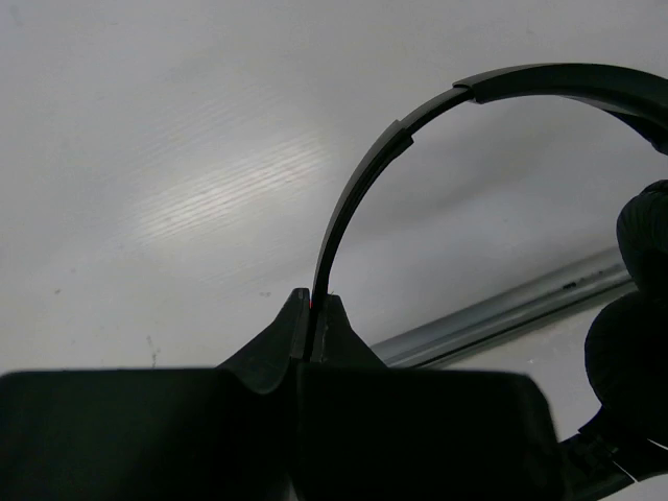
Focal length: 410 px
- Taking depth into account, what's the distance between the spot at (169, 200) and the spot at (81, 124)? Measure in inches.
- 3.7 inches
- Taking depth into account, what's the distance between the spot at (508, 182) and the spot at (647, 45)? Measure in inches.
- 5.8 inches
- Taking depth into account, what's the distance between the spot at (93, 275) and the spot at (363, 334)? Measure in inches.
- 9.7 inches
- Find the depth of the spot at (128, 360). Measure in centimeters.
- 37.8 centimeters
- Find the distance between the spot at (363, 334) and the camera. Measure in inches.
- 14.6 inches
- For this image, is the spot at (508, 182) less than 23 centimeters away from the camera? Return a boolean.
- false
